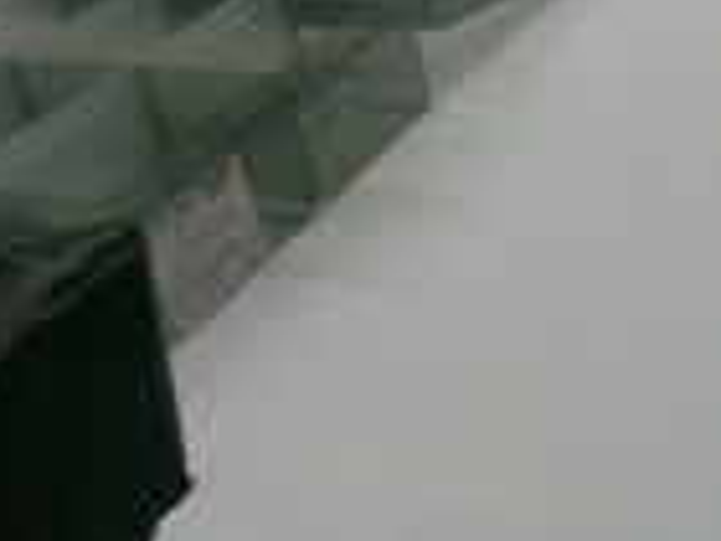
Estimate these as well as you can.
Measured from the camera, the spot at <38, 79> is 345 mm away.
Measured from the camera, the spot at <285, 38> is 365 mm away.
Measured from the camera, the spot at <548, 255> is 270 mm away.
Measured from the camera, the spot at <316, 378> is 256 mm away.
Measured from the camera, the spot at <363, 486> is 222 mm away.
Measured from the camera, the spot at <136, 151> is 324 mm away.
